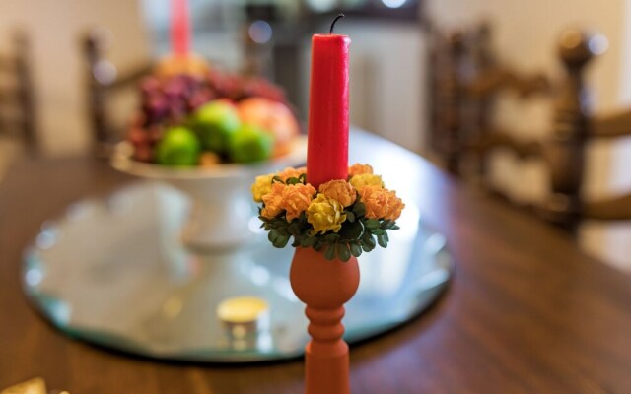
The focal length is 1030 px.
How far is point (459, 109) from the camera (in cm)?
202.4
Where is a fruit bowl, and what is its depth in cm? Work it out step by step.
Position in the image: (213, 193)
Endpoints: (112, 165), (304, 162)
Size in pixels = sqrt((304 - 112)^2 + (165 - 162)^2) = 192 px
Real size ≈ 26.4 cm
Depth = focal length * real size / size in pixels = 1030 * 26.4 / 192 = 141.6 cm
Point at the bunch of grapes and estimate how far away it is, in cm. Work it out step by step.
Position in the image: (186, 101)
Endpoints: (129, 127), (265, 80)
Size in pixels = sqrt((265 - 129)^2 + (127 - 80)^2) = 144 px
Real size ≈ 20.0 cm
Depth = focal length * real size / size in pixels = 1030 * 20.0 / 144 = 143.1 cm
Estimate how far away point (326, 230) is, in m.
0.904
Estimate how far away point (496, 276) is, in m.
1.323
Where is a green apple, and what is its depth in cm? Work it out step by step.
Position in the image: (216, 124)
Endpoints: (211, 150), (220, 100)
Size in pixels = sqrt((220 - 211)^2 + (150 - 100)^2) = 51 px
Real size ≈ 6.6 cm
Depth = focal length * real size / size in pixels = 1030 * 6.6 / 51 = 133.3 cm
